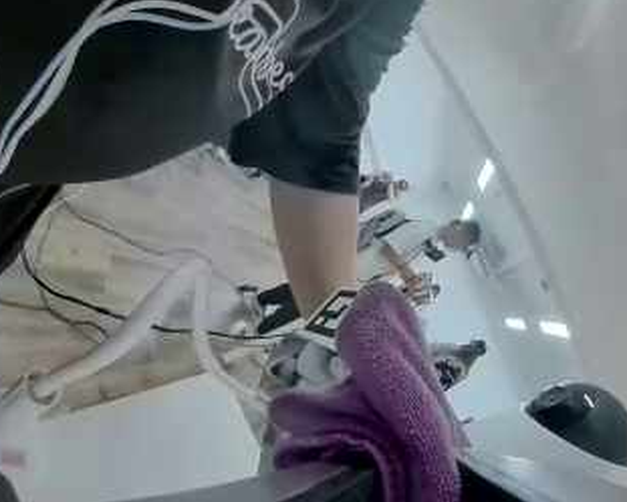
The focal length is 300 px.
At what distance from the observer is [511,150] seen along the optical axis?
2.19 meters

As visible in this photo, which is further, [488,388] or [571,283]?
[488,388]

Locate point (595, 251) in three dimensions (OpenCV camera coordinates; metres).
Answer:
(2.188, -0.089, 1.738)

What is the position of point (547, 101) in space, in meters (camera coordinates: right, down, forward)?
(1.928, -1.448, 2.088)

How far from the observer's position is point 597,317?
1.66 metres

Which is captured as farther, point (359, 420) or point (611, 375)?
point (611, 375)

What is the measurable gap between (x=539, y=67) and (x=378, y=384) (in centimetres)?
338.4

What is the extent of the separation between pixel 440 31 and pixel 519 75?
3.270 ft

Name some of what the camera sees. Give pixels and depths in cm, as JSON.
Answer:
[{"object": "purple cloth", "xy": [404, 478], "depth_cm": 6.7}]

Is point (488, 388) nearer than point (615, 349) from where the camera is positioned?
No

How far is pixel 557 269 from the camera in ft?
6.16

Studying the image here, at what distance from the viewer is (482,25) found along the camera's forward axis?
8.224ft

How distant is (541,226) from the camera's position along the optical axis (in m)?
1.98

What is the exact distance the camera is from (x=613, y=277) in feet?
5.37

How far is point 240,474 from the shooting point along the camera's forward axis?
0.44 meters

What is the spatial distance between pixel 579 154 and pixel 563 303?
1316 mm

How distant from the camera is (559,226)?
190.9cm

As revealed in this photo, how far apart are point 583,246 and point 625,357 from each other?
1.05 meters
